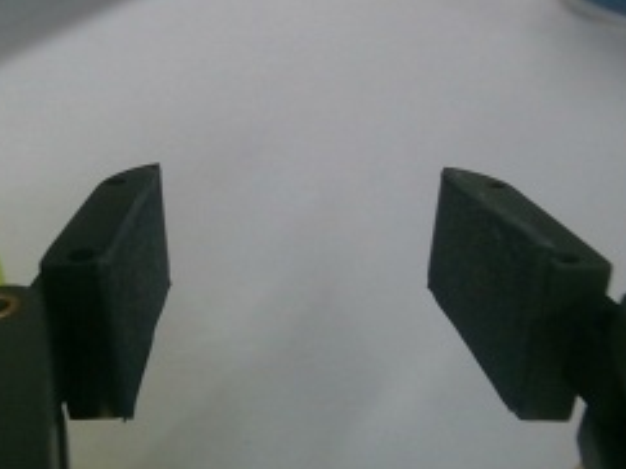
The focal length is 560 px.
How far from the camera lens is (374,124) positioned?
0.672 feet

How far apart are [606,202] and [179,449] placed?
16.0cm

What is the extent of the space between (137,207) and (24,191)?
10.3 centimetres

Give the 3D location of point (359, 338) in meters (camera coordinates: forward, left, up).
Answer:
(0.161, -0.013, -0.029)

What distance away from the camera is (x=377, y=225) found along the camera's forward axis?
0.597 ft

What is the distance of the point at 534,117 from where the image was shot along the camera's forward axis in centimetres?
21.7

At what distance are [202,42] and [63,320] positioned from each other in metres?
0.168

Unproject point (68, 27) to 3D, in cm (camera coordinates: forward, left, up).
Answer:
(21.5, 9.8, 8.3)

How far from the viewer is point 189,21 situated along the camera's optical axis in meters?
0.224

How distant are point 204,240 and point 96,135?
5.8 cm

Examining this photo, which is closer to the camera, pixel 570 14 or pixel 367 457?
pixel 367 457

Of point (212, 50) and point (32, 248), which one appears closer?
point (32, 248)

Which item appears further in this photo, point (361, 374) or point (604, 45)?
point (604, 45)

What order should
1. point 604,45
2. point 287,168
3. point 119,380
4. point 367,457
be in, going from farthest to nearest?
point 604,45 → point 287,168 → point 367,457 → point 119,380

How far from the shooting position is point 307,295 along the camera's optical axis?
166 millimetres

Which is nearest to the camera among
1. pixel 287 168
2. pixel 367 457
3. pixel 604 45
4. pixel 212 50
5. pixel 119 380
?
pixel 119 380

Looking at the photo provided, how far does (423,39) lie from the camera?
23.3 centimetres

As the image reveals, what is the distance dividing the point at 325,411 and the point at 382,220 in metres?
0.064

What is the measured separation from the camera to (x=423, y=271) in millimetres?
175

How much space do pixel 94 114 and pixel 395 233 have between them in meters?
0.113

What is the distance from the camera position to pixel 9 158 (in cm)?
17.8

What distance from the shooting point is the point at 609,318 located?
0.263 feet

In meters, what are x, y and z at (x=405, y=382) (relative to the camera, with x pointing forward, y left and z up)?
(0.156, -0.025, -0.040)
